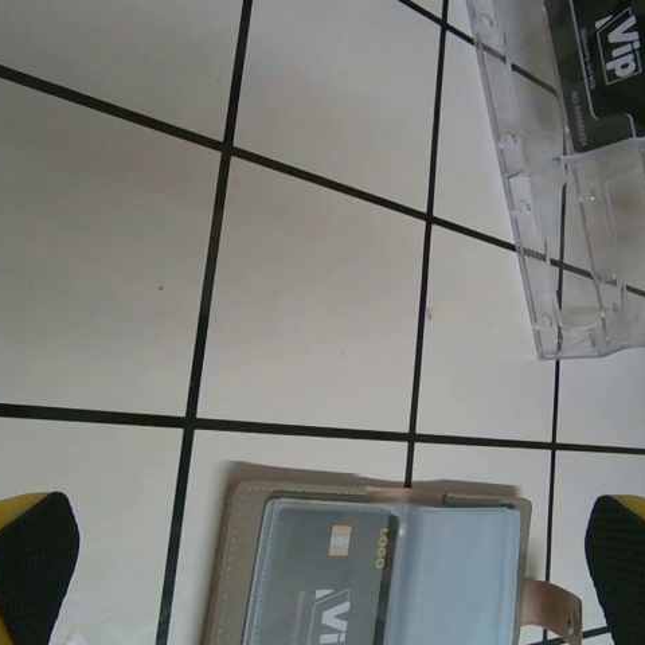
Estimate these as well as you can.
Q1. To bring the grey credit card @ 321,578 toward the dark card @ 629,54, should the gripper drag it leftward in the image?
A1. No

Q2. Rotate this image 180 degrees: would the dark card @ 629,54 then appear lower than the grey credit card @ 321,578?
A2. Yes

Q3. Would rotating the camera to the left push the dark card @ 629,54 further from the centre of view?
A3. Yes

